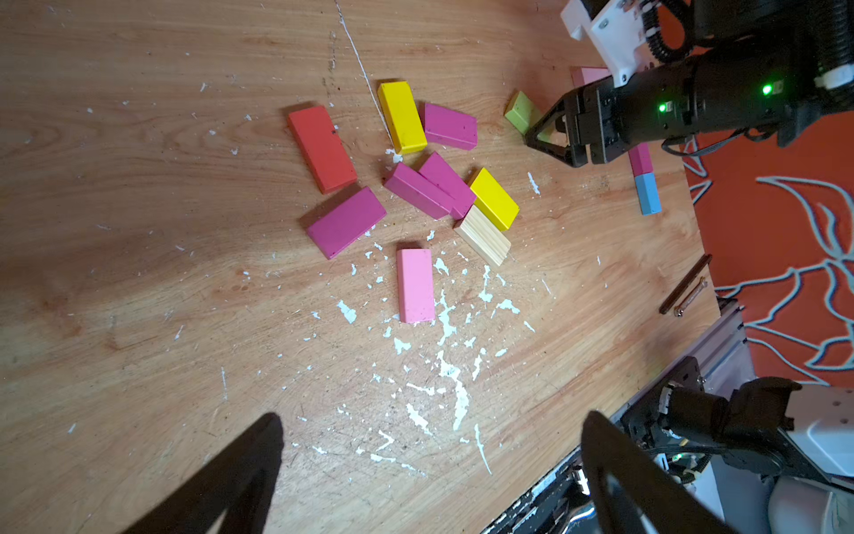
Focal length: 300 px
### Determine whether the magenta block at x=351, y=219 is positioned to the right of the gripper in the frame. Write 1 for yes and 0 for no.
0

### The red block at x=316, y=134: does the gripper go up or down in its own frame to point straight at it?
Up

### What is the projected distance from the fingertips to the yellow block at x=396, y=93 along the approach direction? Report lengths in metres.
Roughly 0.241 m

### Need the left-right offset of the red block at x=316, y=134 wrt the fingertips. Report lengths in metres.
0.091 m to the left

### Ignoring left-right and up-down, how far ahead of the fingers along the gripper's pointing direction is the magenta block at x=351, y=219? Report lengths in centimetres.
Roughly 16.6 cm

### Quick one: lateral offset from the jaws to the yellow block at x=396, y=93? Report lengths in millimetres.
32 mm to the left

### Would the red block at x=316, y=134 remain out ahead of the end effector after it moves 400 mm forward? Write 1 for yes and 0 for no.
0

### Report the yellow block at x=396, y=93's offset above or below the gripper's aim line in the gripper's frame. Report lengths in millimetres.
90 mm up

